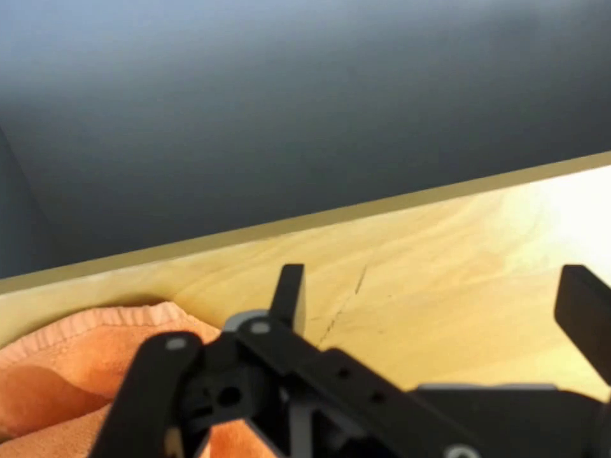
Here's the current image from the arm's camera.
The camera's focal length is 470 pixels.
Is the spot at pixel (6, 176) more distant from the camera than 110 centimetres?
No.
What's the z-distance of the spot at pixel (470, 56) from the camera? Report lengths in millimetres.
501 millimetres.
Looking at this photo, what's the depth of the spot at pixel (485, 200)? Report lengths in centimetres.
28.3 centimetres.
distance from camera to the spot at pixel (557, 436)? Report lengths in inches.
3.1 inches.
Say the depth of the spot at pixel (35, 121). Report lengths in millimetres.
495 millimetres.
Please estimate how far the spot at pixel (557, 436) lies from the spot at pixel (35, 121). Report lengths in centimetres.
54.2 centimetres.
